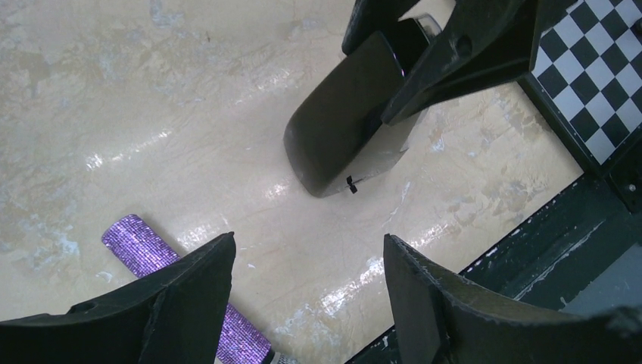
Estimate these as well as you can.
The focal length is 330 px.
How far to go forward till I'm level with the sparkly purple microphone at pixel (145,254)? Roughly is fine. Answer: About 67 mm.
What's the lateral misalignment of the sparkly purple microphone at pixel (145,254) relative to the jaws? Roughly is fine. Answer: Left 154 mm.
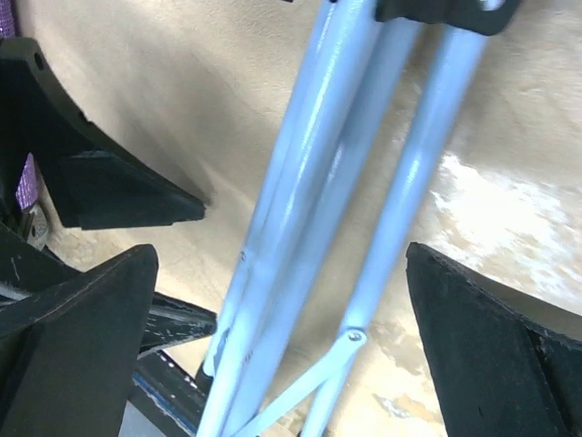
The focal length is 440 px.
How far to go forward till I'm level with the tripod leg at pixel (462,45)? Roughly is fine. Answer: About 44 mm.
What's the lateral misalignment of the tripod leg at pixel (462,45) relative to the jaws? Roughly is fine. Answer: Right 57 mm.
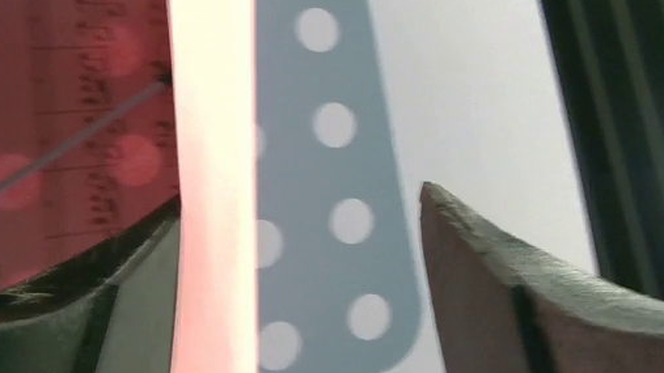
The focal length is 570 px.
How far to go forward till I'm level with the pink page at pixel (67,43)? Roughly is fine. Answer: About 85 mm.
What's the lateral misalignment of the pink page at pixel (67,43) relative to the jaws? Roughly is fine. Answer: Left 92 mm.
